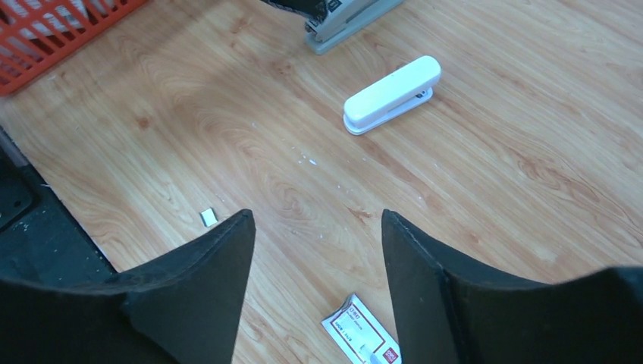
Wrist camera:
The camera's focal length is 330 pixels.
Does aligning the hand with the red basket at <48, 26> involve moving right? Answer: no
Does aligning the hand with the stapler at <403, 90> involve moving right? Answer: yes
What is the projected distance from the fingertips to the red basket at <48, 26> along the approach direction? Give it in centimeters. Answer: About 27.1 centimeters along the axis.
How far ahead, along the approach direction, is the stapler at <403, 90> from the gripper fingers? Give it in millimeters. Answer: 189 millimeters ahead.
